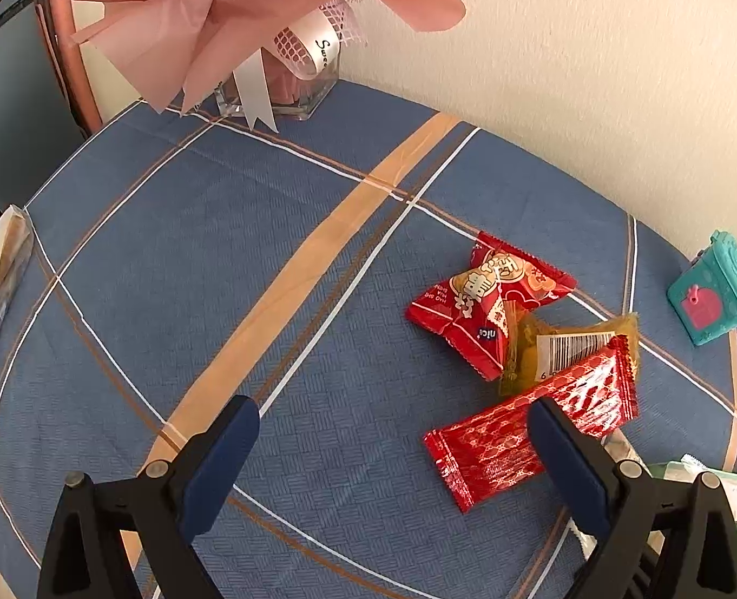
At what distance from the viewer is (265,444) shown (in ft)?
0.530

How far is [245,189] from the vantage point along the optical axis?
24.3 centimetres

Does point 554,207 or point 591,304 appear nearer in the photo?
point 591,304

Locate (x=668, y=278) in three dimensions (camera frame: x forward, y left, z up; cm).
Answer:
(23.4, -30.3, 2.4)

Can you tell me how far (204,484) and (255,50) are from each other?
0.205 metres

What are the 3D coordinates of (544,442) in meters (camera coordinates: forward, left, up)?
(0.088, -0.055, -0.045)

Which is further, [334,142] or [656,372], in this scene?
[334,142]

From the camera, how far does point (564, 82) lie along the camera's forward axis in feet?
0.799

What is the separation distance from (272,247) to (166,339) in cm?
9.4

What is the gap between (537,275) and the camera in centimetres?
16.9

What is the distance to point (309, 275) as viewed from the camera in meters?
0.209

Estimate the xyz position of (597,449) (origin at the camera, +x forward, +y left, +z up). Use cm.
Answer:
(6.8, -6.1, -4.1)

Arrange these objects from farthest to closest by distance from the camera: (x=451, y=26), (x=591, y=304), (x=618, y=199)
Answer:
(x=618, y=199) → (x=591, y=304) → (x=451, y=26)

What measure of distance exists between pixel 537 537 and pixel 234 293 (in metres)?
0.241

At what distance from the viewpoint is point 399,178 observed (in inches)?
10.03

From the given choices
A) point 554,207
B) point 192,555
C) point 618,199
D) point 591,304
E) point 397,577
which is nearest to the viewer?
point 192,555

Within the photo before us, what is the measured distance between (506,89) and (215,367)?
37.5cm

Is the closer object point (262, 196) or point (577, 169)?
point (262, 196)

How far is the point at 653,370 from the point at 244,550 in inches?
12.16

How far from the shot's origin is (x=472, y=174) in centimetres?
26.5

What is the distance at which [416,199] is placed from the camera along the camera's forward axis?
0.803 feet

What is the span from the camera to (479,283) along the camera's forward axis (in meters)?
0.165

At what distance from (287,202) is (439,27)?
0.172 meters
